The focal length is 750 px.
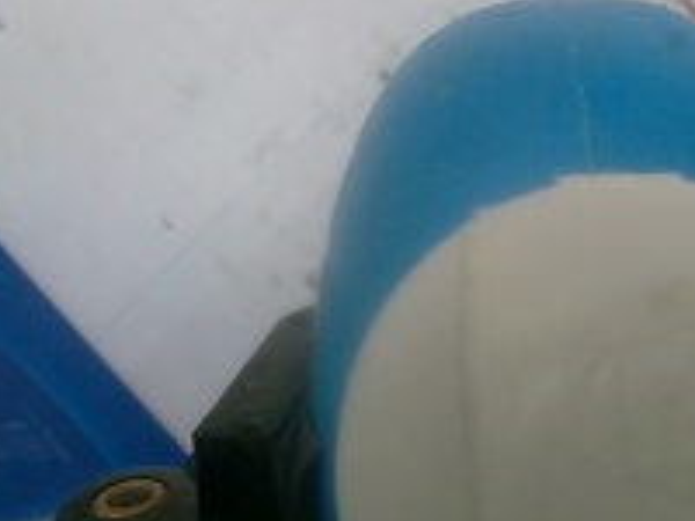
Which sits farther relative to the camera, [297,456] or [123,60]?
[123,60]

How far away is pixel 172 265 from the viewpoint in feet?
0.934

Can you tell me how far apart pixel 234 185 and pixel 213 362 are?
6.3 cm

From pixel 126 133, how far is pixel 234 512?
238 millimetres

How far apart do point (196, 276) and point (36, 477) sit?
0.092m

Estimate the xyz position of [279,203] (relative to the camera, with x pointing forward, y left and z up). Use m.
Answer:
(0.275, 0.022, 0.020)

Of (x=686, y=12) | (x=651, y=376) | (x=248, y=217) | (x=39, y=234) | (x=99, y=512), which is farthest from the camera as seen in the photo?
(x=39, y=234)

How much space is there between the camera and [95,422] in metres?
0.252

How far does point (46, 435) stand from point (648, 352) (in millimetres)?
210

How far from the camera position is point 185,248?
28.4 cm

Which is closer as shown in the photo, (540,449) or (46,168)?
(540,449)

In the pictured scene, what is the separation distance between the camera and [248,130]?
0.281m

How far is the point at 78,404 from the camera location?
252 millimetres

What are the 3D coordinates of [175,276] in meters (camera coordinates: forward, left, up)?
(0.284, 0.060, -0.006)

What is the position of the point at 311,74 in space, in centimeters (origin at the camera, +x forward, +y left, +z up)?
(27.6, 1.1, 6.5)

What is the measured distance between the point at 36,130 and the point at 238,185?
8.1cm

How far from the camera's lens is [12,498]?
19.8 centimetres

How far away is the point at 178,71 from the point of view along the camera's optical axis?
0.289 metres

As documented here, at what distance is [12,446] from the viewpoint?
21.4 cm

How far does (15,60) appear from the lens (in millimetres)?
307

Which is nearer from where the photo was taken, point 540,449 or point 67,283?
point 540,449

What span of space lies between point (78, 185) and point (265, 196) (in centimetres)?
7.1

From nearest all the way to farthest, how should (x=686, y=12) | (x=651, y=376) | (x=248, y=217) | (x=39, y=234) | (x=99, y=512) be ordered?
(x=651, y=376) → (x=99, y=512) → (x=686, y=12) → (x=248, y=217) → (x=39, y=234)
